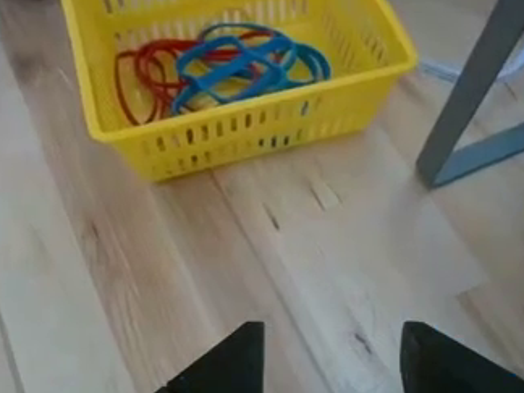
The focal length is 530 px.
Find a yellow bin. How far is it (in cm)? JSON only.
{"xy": [138, 0], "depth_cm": 28.6}
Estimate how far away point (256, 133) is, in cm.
25.9
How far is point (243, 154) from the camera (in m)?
0.277
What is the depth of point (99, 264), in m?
0.258
